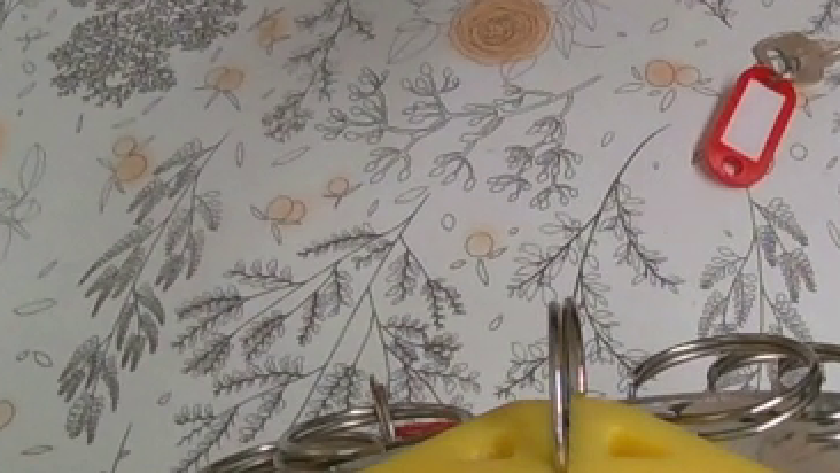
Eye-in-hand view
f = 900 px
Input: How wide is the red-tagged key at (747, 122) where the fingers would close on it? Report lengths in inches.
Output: Somewhere near 0.8 inches.
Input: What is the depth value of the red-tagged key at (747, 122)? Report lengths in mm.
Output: It's about 305 millimetres away.
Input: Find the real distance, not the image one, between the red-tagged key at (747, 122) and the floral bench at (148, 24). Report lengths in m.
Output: Around 0.239 metres.
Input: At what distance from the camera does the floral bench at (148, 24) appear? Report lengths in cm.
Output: Close to 36.1 centimetres.
